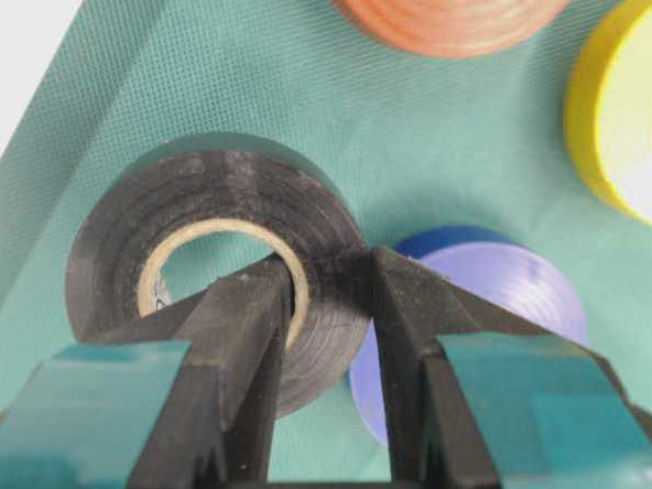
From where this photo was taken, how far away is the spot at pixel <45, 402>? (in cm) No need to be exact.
7cm

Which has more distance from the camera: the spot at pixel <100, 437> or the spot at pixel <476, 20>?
The spot at pixel <476, 20>

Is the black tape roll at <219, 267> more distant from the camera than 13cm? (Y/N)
Y

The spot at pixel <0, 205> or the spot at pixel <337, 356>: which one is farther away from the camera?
The spot at pixel <0, 205>

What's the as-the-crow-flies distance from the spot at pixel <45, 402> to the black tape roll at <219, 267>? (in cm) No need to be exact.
14cm

